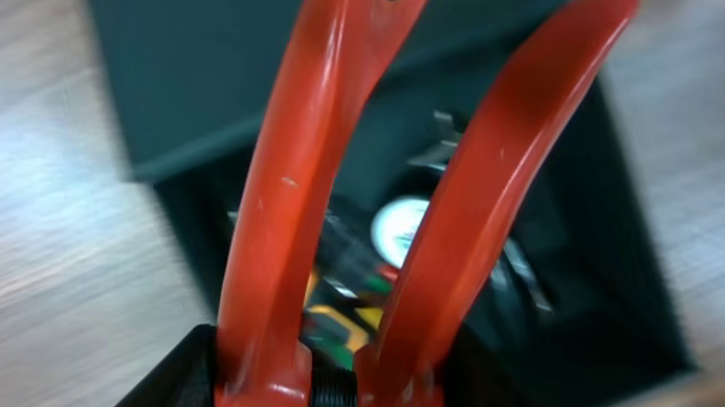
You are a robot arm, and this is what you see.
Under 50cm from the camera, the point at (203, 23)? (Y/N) Y
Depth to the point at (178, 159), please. 18.1cm
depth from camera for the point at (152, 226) 26.2cm
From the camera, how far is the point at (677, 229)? 29.3cm
